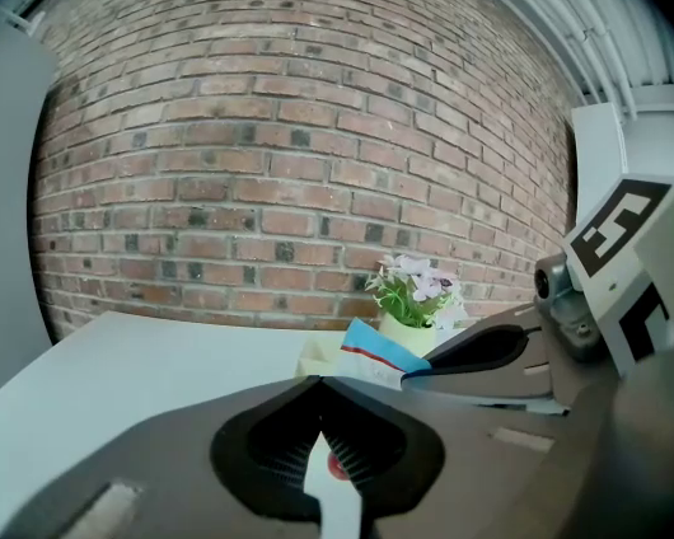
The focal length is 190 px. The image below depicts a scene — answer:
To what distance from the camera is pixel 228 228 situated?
1.114ft

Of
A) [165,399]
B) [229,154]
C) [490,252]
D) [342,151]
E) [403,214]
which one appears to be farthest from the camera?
[490,252]

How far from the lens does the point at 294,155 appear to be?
34.2cm

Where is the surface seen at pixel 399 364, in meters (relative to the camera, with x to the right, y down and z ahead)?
(0.049, 0.071, 0.133)

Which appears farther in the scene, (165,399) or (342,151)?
(342,151)

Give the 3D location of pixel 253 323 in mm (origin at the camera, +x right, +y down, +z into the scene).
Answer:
(-187, 121, 394)

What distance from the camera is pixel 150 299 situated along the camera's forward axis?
31.8 centimetres

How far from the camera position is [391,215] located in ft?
1.37

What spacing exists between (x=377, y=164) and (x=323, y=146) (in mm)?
117

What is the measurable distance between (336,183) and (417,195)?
0.634ft

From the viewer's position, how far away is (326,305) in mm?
428

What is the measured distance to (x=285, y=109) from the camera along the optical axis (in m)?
0.31

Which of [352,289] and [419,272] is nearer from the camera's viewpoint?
[419,272]

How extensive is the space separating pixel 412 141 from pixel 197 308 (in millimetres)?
614

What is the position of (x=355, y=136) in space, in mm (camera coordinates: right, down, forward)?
(43, -276, 361)

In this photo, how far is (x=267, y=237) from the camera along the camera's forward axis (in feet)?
1.19

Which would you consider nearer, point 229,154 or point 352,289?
point 229,154

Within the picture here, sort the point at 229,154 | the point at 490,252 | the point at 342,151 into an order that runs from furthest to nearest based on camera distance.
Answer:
the point at 490,252
the point at 342,151
the point at 229,154

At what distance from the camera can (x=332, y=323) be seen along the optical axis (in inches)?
17.41

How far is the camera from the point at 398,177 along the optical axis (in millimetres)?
403

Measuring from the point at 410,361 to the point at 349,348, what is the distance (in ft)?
0.16

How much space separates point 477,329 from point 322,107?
0.45 m

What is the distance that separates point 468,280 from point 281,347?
54.6 cm
